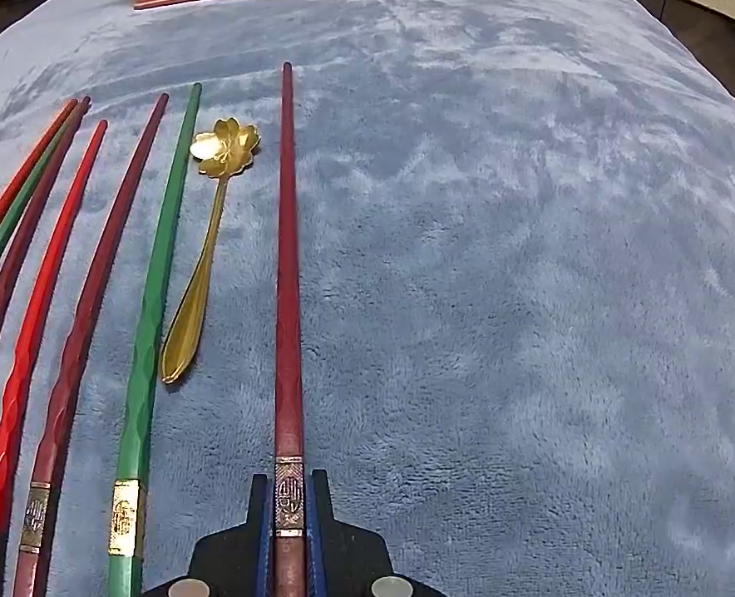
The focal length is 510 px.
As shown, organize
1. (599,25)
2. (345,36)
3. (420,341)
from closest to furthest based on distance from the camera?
1. (420,341)
2. (345,36)
3. (599,25)

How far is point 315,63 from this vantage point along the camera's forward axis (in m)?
0.251

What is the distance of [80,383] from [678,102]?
325mm

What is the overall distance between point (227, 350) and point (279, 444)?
0.034 m

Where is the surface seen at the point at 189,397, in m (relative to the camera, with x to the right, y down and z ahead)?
(-0.048, 0.026, 0.131)

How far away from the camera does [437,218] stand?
175 millimetres

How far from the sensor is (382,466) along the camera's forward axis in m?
0.120

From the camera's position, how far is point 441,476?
11.8cm

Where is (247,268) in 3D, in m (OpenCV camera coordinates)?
(-0.038, -0.010, 0.161)

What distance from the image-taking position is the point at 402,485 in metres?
0.116

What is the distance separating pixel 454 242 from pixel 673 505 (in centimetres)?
10.4

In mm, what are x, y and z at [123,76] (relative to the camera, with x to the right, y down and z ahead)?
(-138, -138, 262)

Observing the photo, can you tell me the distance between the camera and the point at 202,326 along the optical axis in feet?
0.478

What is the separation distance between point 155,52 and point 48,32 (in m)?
0.201

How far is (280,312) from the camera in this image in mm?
149

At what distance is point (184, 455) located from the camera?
0.121m

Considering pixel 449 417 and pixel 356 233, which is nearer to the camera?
pixel 449 417

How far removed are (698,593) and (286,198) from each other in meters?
0.180

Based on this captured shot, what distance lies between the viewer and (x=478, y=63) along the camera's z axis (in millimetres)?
252

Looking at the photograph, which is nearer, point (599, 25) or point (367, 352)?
point (367, 352)

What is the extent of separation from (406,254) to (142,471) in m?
0.102

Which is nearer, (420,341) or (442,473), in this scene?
(442,473)

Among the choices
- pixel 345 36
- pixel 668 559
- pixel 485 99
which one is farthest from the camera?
pixel 345 36
